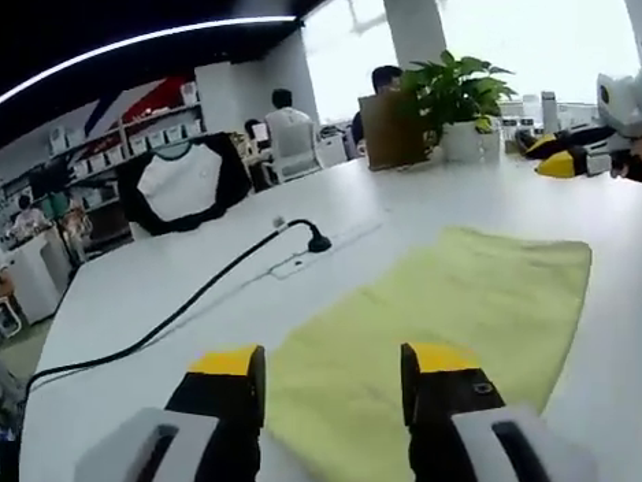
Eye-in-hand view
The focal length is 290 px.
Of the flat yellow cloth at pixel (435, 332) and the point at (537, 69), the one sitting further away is the point at (537, 69).
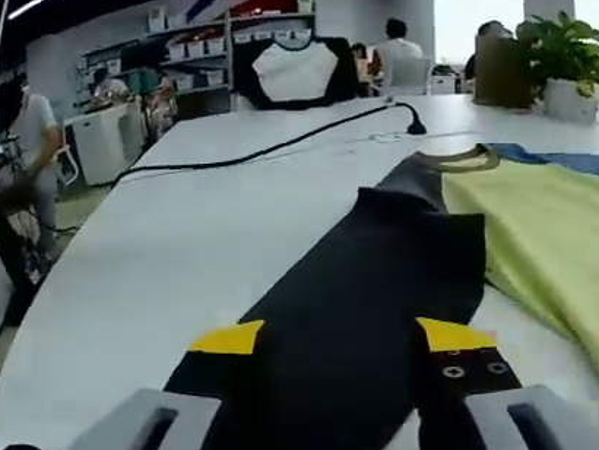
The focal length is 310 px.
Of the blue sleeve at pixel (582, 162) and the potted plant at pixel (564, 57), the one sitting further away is the potted plant.
